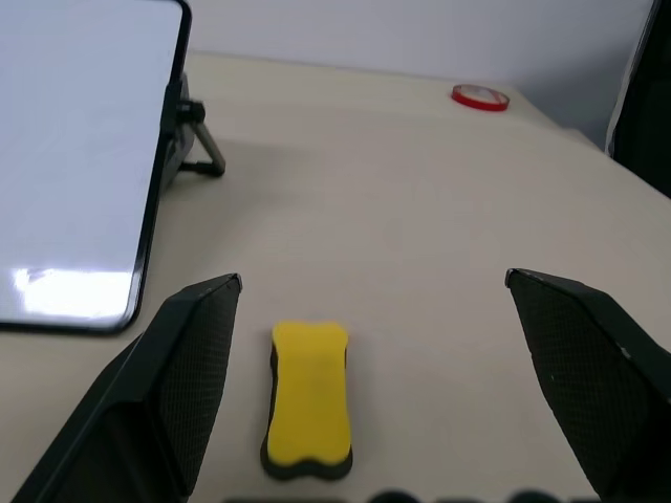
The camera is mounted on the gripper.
Planning a pinch grasp on the eraser: how wide is it (mm)?
It's about 31 mm across.
How long does the eraser measure from end to end (mm)?
I'd put the eraser at 66 mm.
What distance separates the eraser from the camera (mm)?
Around 170 mm.
